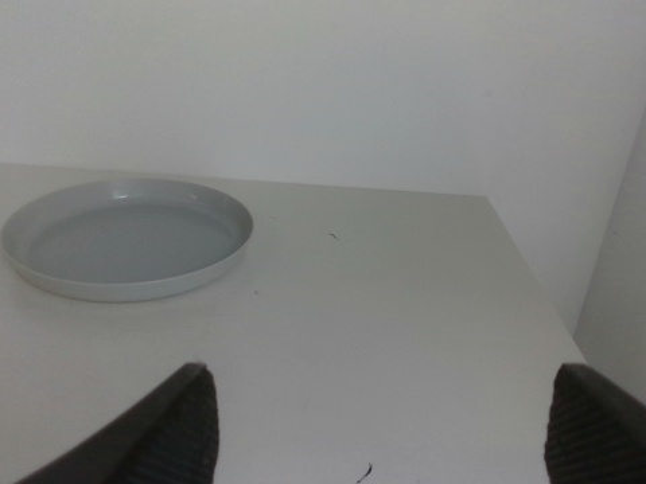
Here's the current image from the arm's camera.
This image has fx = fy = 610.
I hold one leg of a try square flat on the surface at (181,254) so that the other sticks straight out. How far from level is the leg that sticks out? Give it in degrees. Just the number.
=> 89
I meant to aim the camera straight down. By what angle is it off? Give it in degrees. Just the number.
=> 63
